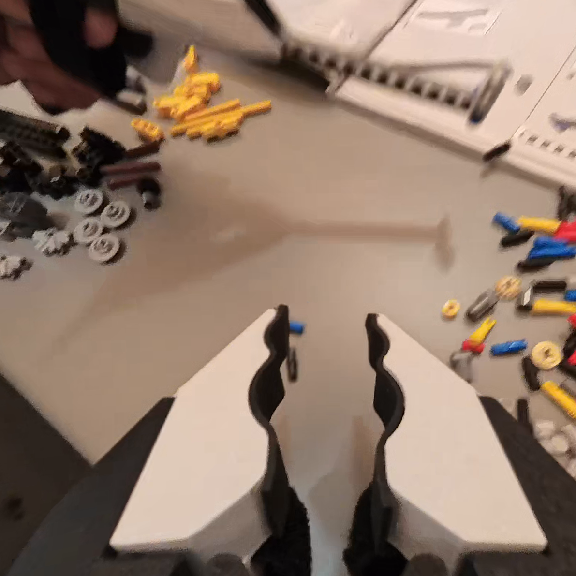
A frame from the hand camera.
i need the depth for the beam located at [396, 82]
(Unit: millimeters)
191 millimeters.
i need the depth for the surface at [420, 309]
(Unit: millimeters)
199 millimeters.
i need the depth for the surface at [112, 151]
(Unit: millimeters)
299 millimeters.
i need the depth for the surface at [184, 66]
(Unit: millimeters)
343 millimeters.
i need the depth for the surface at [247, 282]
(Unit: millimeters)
231 millimeters.
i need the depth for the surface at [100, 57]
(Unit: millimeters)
203 millimeters.
